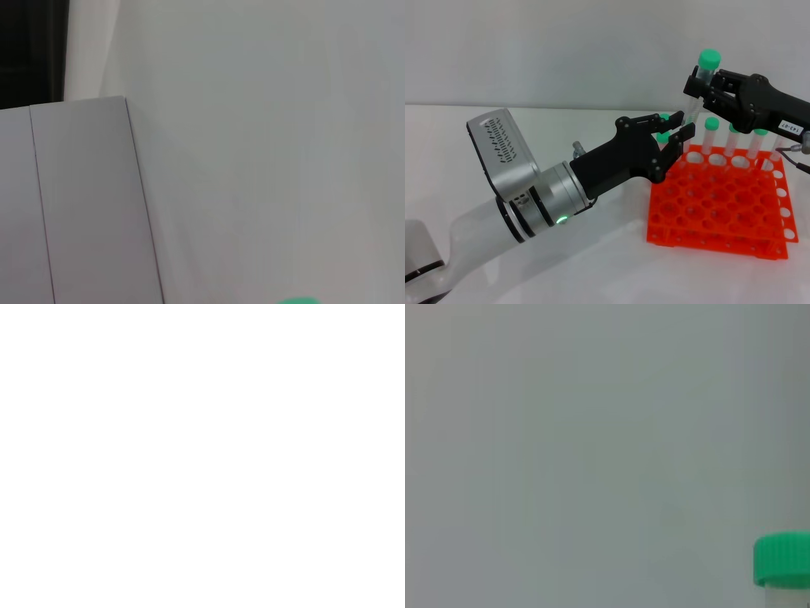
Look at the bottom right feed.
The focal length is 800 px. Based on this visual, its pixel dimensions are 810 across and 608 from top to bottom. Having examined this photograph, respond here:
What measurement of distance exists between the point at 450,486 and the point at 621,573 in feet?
0.437

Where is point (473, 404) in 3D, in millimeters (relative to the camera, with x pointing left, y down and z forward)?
(80, -31, 492)

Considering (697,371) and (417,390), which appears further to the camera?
(697,371)

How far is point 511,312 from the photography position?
535 mm

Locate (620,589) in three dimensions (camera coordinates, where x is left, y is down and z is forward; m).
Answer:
(-0.009, 0.088, 0.524)

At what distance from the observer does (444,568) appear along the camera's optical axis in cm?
44.5

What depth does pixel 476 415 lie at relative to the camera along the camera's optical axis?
0.491 meters

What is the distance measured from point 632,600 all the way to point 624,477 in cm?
8.7

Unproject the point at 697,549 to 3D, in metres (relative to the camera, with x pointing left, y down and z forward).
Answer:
(-0.066, 0.069, 0.583)

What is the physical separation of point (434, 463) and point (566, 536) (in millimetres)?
97

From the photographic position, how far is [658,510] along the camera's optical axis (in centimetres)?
57.0

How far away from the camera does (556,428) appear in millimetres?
529

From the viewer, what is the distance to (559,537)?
504mm

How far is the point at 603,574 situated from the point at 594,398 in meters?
0.125

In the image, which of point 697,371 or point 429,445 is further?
point 697,371

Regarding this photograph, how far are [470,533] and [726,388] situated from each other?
0.940 feet

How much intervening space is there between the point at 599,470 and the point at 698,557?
0.104 m

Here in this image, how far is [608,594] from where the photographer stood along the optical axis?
51.6 cm

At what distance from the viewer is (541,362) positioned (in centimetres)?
53.9

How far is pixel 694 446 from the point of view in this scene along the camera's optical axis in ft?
2.022
